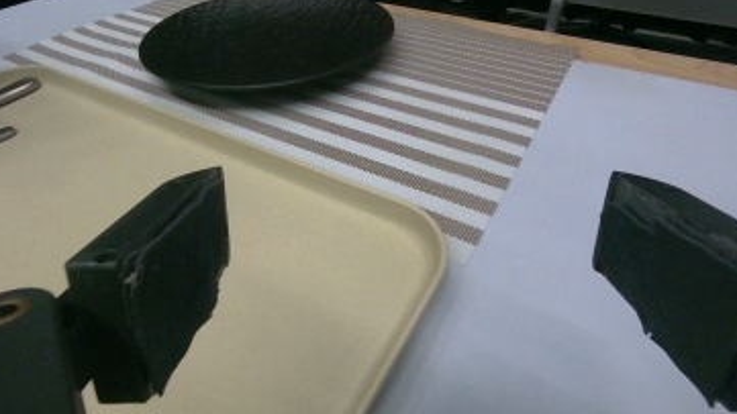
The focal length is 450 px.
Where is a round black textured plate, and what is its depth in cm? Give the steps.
Location: (266, 39)
Endpoints: (139, 53), (392, 25)
Apparent span = sqrt((392 - 139)^2 + (53 - 25)^2) = 255 px
True span ≈ 20.3 cm
Depth = focal length * true span / apparent span = 450 * 20.3 / 255 = 35.8 cm
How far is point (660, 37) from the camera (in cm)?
181.1
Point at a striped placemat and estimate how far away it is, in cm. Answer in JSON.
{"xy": [423, 125], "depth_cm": 29.5}
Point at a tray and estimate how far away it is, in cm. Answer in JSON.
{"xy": [333, 276], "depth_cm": 20.0}
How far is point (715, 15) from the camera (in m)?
1.37
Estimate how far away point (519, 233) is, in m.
0.22
